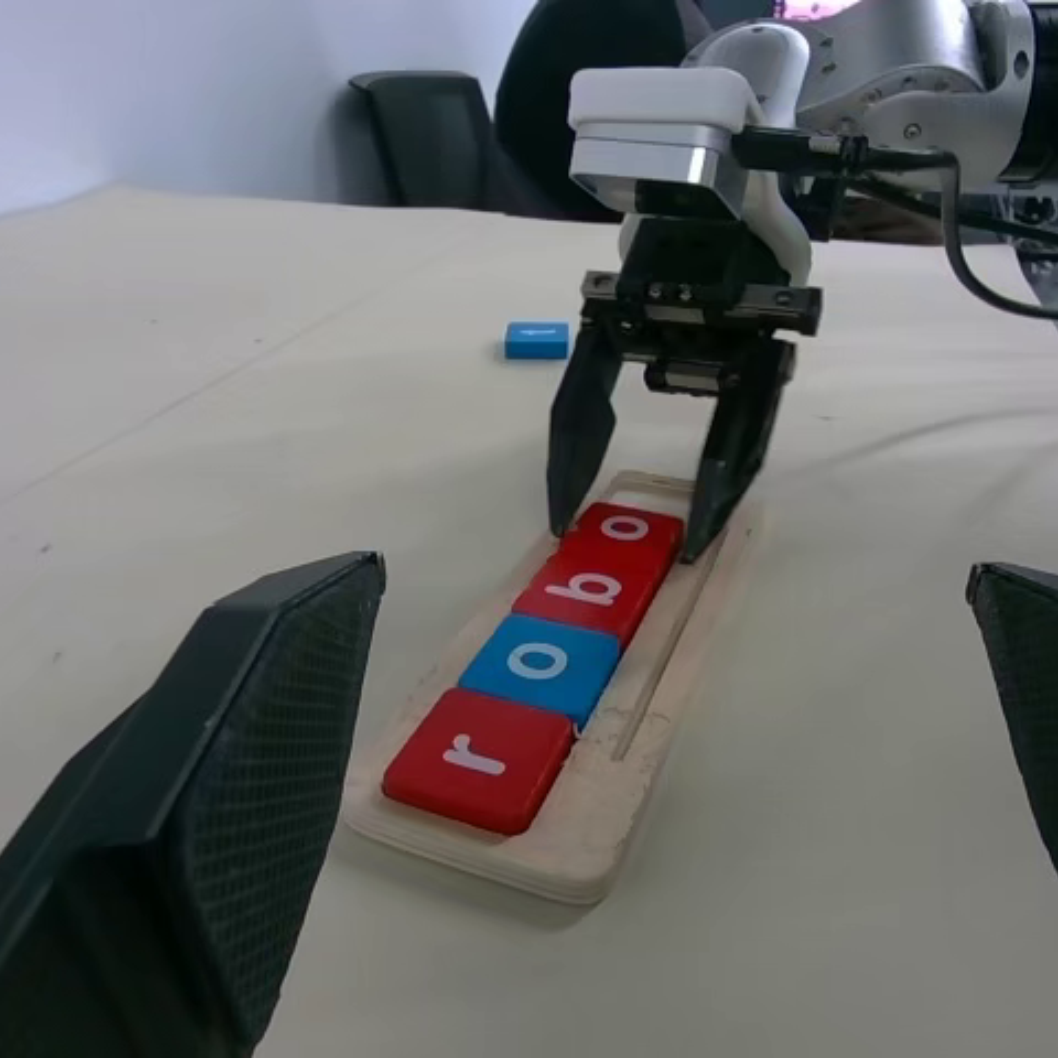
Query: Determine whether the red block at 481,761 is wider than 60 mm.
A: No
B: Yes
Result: A
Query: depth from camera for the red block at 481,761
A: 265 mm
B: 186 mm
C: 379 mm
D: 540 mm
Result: B
